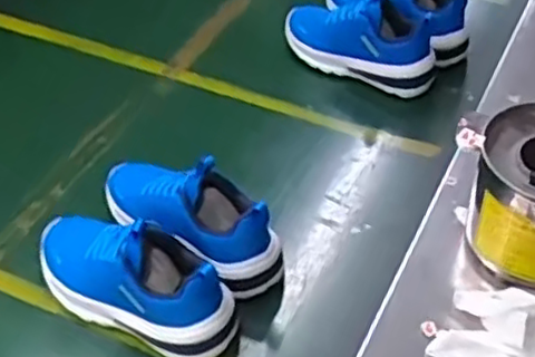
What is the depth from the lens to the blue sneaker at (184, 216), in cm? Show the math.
Edge pixels: (113, 166), (283, 275)
Physical size parallel to the image plane ≈ 18.8 cm
Apparent size = √((283 − 113)² + (275 − 166)²) = 202 px
Focal length ≈ 770 px
Distance from the camera = focal length × physical size / apparent size = 770 × 18.8 / 202 = 71.7 cm
